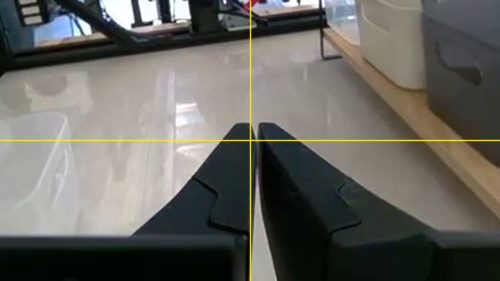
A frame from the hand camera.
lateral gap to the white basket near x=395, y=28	right 15.0cm
